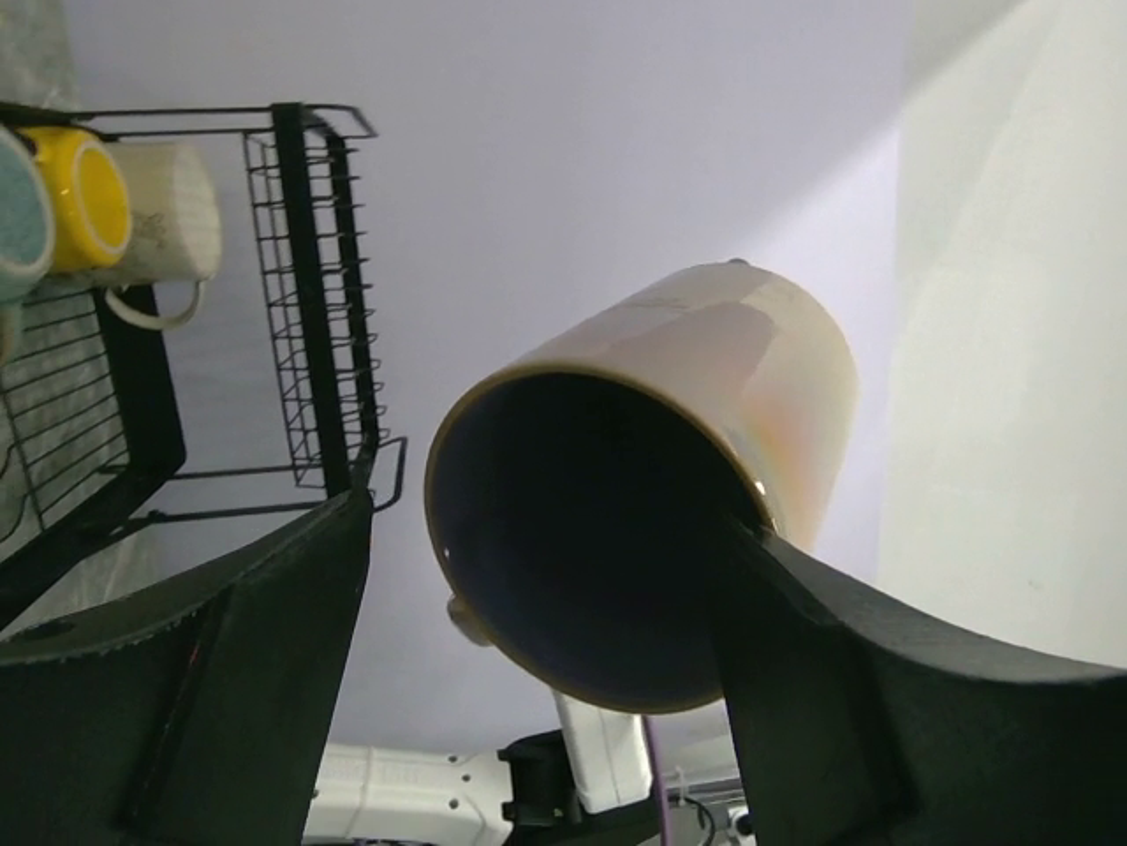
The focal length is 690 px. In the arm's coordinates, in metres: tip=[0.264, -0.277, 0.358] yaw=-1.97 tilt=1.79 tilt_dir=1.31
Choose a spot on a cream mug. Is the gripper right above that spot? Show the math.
Cream mug: pixel (694, 404)
Going straight down, the gripper lands at: (533, 509)
Error right in the picture ≈ 0.003 m
Error up in the picture ≈ -0.027 m (measured in the arm's xy plane; from this camera angle, the point appears above the landing spot)
Picture right, in the arm's axes = (cos(yaw), sin(yaw)) = (cos(-1.97), sin(-1.97)) = (-0.389, -0.921)
Picture up, in the arm's axes = (-sin(yaw), cos(yaw)) = (0.921, -0.389)
Move = error right × picture right + error up × picture up = 0.003 × (-0.389, -0.921) + (-0.027) × (0.921, -0.389) = (-0.026, 0.008) m
Target = tip + move = (0.264, -0.277) + (-0.026, 0.008) = (0.238, -0.269) m
Length of the move = √((-0.026)² + 0.008²) = 0.027 m
Lined up (within 0.02 m)? 0.027 ≥ 0.02, so no
